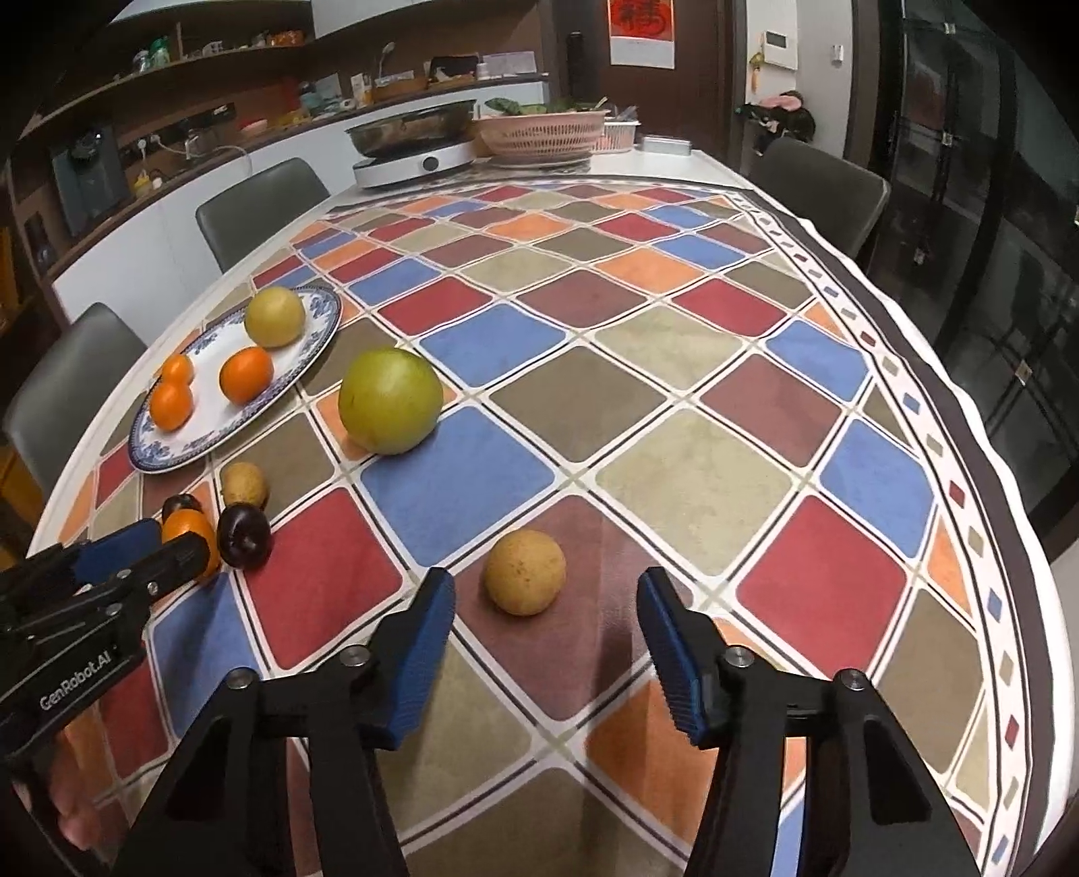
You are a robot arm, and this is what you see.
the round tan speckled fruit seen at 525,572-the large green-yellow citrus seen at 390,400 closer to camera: round tan speckled fruit
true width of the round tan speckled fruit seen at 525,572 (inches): 1.2
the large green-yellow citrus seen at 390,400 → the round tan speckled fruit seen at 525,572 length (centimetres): 9.0
